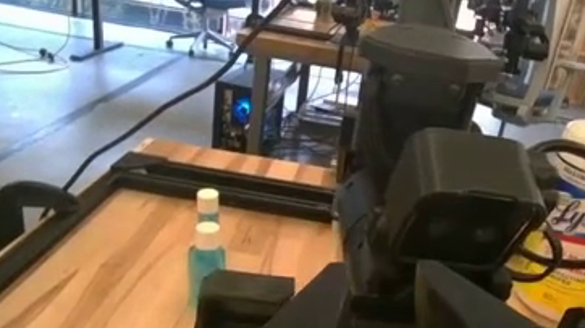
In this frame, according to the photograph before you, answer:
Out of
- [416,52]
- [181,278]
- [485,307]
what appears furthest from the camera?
[181,278]

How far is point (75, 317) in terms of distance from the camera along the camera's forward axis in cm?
50.5

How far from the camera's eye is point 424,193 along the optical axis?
0.564ft

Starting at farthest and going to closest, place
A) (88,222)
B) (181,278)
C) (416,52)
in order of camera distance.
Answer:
(88,222) > (181,278) > (416,52)

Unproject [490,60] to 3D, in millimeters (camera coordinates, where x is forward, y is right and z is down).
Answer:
(232, 90, -47)

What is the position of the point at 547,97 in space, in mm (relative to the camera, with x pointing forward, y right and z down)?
(2791, 1412, -368)

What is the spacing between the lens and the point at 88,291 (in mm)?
541

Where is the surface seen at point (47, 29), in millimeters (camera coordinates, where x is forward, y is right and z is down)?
(5020, -2218, -1220)

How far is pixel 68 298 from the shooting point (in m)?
0.528

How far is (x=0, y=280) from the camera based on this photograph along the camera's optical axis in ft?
1.749

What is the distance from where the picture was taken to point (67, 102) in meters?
3.565

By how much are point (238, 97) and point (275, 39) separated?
0.707m

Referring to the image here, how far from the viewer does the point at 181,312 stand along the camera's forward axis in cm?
52.4

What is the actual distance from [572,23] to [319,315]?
5.203m

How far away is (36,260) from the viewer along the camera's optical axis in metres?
0.579

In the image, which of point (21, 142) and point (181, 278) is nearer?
point (181, 278)

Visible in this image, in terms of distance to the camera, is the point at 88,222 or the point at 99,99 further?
the point at 99,99

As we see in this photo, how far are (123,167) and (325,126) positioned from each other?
2.149 m

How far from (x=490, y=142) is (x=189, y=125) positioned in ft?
10.850

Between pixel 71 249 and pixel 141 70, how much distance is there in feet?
13.202

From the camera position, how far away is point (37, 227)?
2.018ft

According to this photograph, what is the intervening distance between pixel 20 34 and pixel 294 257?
5.048m

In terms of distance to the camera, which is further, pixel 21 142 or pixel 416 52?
pixel 21 142
